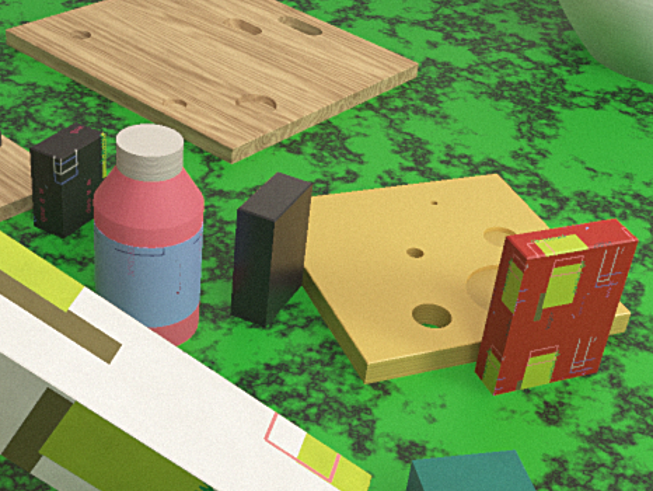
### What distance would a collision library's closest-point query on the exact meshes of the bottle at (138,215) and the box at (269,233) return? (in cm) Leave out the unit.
1.6

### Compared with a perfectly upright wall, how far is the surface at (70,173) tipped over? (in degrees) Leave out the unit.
0

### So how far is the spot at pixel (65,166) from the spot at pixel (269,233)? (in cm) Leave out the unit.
12.8

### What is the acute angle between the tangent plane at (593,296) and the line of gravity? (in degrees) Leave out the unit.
0

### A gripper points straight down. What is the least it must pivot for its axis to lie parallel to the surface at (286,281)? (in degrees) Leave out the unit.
0

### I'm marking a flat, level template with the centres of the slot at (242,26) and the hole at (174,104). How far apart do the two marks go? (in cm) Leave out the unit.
13.9

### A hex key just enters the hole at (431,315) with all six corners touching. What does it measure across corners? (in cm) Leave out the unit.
2.1

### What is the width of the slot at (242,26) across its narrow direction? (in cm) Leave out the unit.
1.8

